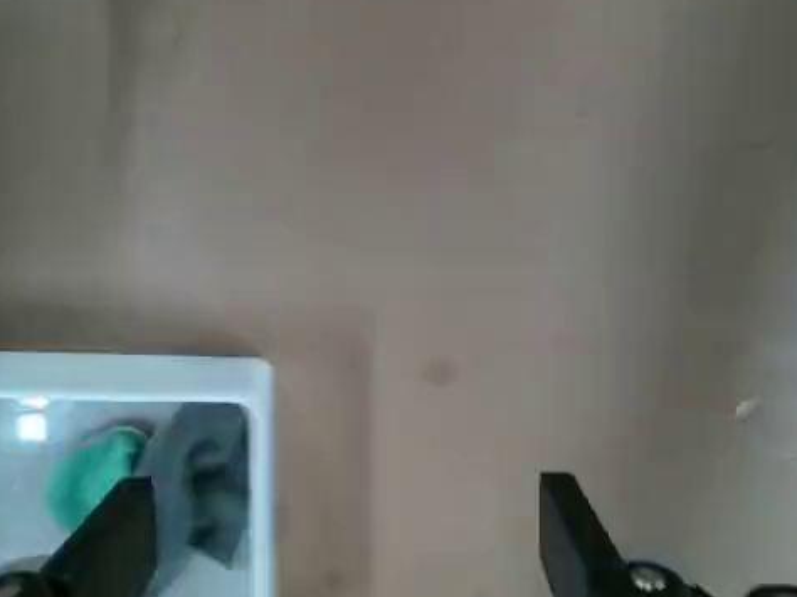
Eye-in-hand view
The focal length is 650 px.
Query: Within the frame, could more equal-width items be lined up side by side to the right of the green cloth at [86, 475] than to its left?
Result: Yes
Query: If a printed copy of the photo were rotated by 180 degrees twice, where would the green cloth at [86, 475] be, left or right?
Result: Left
